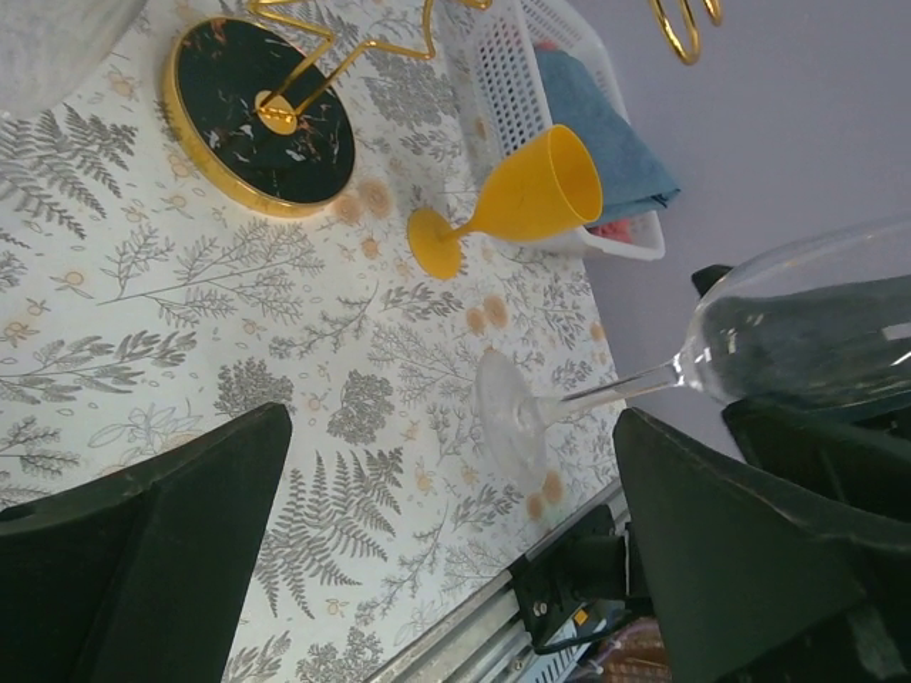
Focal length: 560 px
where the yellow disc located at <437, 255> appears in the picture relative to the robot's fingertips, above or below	above
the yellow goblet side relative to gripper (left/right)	right
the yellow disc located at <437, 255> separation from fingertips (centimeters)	42
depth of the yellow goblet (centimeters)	44
